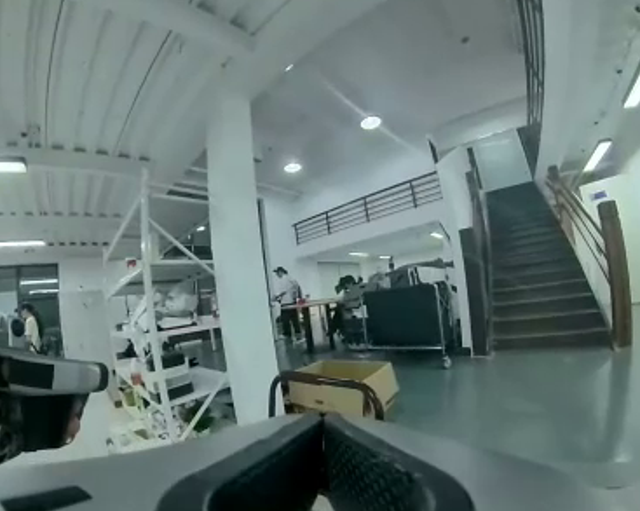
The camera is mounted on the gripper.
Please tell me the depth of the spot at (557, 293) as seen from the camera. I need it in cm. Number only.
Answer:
234.1
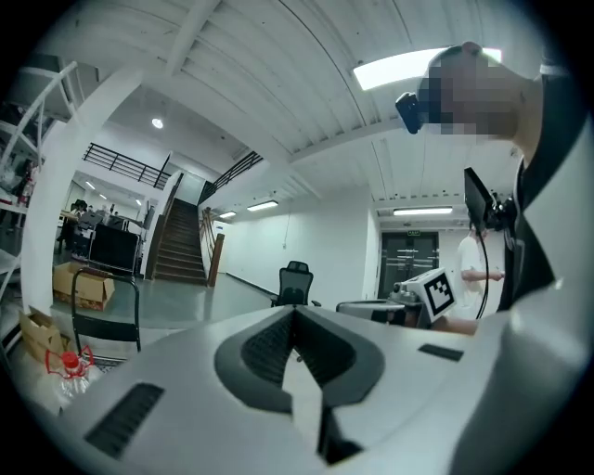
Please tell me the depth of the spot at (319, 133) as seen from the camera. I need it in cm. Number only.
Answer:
162.0
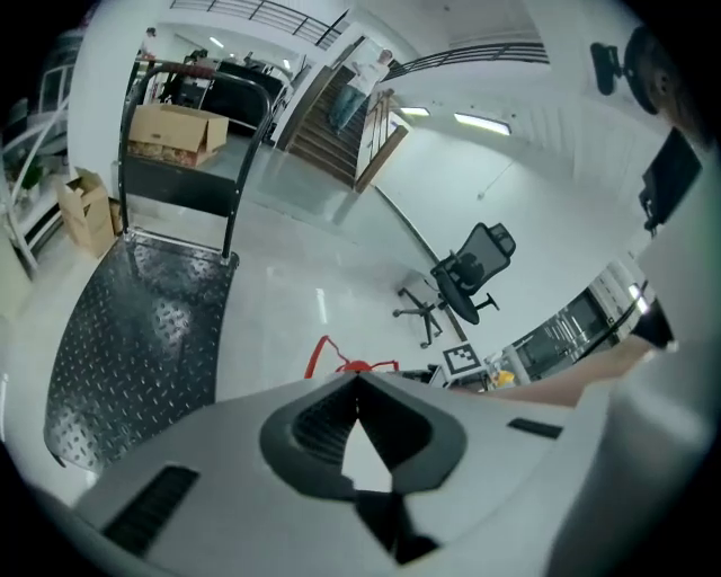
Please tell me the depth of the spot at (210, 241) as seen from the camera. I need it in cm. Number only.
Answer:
81.6
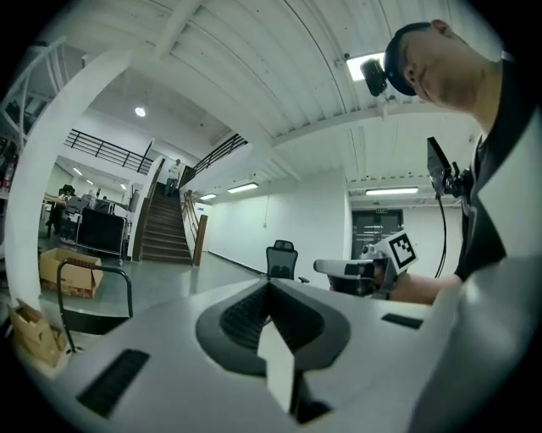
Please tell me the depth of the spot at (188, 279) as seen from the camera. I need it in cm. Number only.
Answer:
189.1
